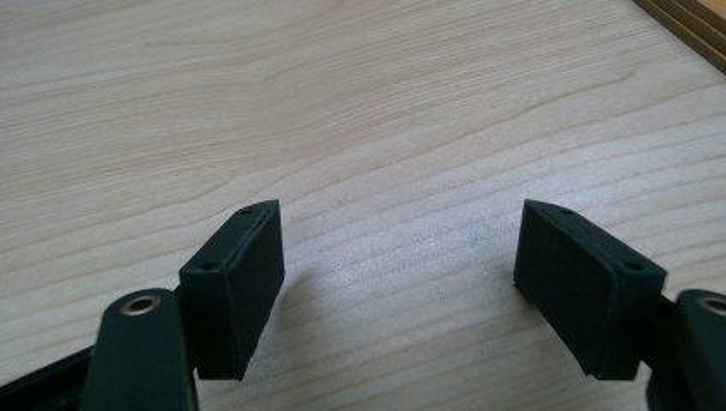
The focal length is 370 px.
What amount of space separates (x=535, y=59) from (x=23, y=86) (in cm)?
24.2

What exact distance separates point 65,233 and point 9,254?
2.2cm

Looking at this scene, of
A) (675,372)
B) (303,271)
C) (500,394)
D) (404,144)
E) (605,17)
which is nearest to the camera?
(675,372)

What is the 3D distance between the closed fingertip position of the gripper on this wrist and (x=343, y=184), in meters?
0.025

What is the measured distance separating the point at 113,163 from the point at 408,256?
0.402 feet

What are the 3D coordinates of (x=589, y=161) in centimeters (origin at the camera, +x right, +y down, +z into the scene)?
(7.4, -1.5, 12.1)

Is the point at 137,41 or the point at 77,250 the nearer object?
the point at 77,250

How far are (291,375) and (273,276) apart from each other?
0.032 m

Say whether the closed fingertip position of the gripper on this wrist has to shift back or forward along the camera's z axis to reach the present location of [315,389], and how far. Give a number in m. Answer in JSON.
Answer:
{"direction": "back", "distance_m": 0.017}

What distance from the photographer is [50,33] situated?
20.9 cm

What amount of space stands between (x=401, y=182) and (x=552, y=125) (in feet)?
0.191

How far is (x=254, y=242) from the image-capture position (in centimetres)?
7.5

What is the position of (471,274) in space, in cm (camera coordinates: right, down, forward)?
(3.1, 2.0, 10.7)

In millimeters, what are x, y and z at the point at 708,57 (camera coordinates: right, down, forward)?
(129, -56, 138)

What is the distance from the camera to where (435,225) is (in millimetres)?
116

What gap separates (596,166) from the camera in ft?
0.394

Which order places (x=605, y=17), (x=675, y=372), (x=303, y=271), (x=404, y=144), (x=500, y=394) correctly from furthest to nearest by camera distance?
(x=605, y=17), (x=404, y=144), (x=303, y=271), (x=500, y=394), (x=675, y=372)

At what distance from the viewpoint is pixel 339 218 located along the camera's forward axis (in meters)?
0.119

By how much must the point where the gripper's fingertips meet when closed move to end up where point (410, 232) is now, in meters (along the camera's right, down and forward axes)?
(0.005, 0.001, 0.002)

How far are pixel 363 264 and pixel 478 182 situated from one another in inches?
1.84

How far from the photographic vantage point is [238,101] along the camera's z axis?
0.512 ft

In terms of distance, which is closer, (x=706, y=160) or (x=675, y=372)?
(x=675, y=372)

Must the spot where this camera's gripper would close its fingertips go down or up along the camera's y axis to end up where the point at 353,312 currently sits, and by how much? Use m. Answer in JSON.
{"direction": "down", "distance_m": 0.023}

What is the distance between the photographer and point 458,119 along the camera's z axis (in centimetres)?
13.8

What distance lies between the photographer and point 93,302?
0.117 m

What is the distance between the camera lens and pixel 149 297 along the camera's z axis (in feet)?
0.210

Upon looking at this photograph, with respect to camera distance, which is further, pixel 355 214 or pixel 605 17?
pixel 605 17
